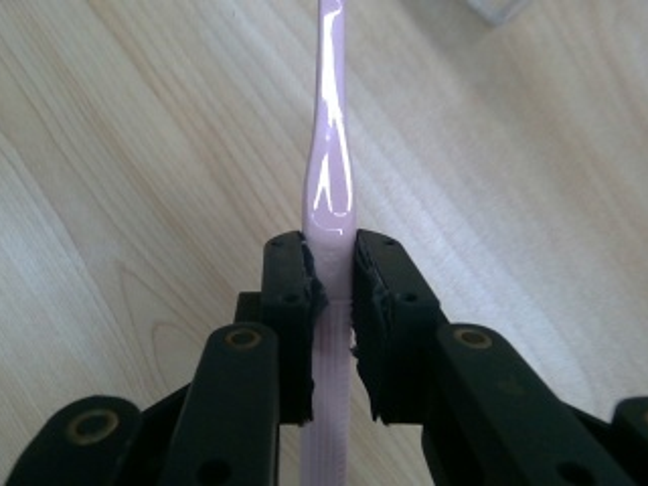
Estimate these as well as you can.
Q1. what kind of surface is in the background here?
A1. It's a light surface with a wood grain look.

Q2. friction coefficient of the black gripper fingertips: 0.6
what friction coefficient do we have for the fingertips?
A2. The fingertips' friction coefficient is 0.6.

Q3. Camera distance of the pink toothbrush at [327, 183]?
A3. 0.09 m

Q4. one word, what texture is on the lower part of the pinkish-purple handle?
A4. Ridged

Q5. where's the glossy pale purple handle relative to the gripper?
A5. It's held between the two black gripper fingers.

